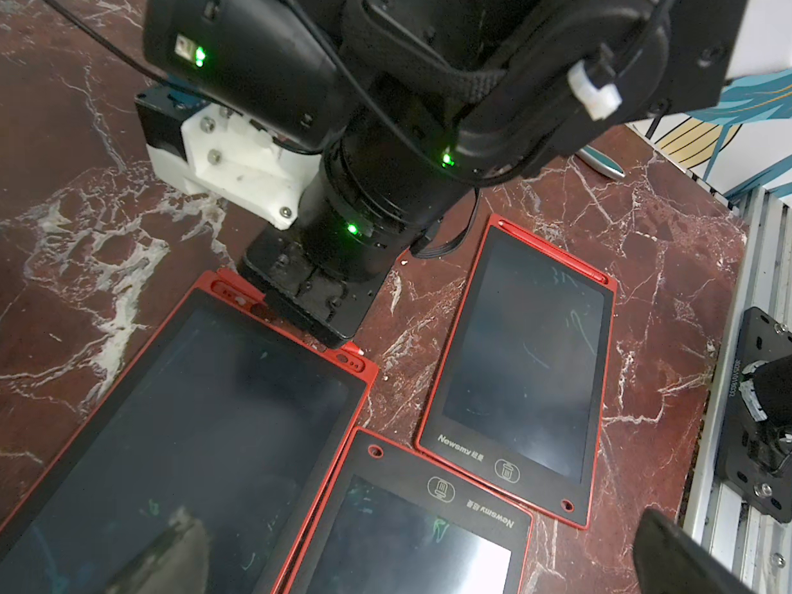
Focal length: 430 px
left or right the large tablet at (131, 571): left
